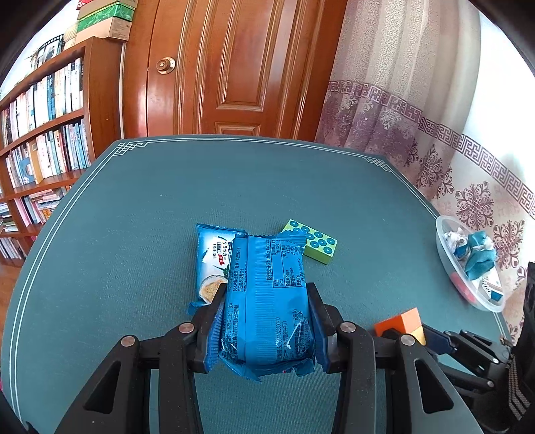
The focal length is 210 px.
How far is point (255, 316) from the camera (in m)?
0.092
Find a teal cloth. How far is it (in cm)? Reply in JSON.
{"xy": [108, 270], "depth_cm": 16.0}
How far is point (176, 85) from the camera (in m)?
0.569
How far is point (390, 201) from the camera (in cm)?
35.1
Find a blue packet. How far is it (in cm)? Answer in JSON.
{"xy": [266, 332], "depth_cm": 8.7}
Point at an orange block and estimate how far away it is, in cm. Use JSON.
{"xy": [405, 323], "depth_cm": 12.7}
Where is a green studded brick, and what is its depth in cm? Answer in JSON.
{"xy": [320, 246], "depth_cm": 21.2}
